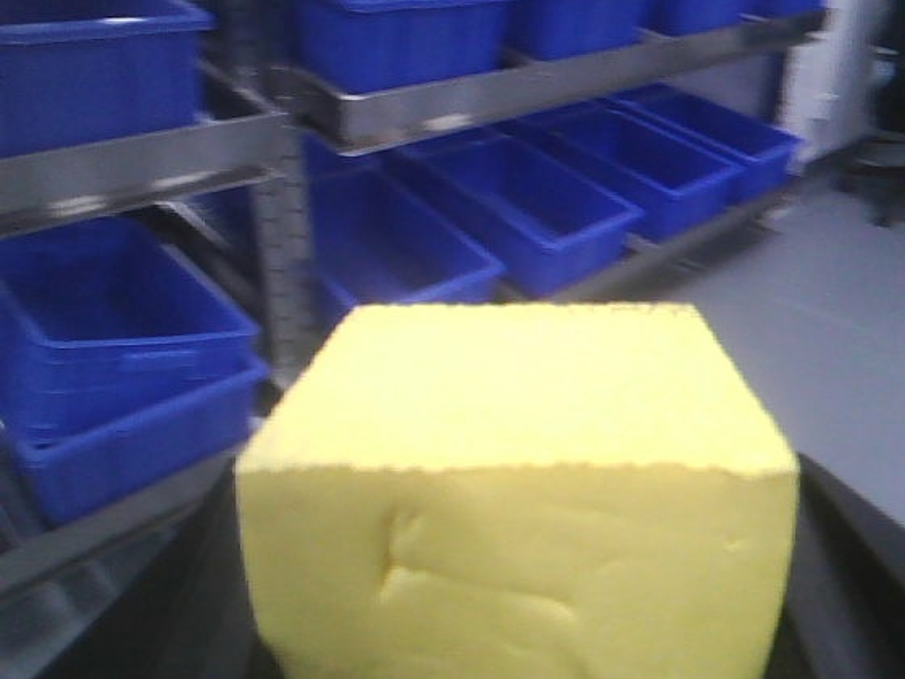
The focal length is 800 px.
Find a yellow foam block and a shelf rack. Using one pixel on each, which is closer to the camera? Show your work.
Yellow foam block: pixel (517, 500), depth ≈ 8.0 cm
Shelf rack: pixel (404, 104), depth ≈ 132.3 cm
Depths: 8.0 < 132.3
Closer: yellow foam block
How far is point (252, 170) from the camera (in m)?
1.135
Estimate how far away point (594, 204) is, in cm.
200.8
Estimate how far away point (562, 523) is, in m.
0.081
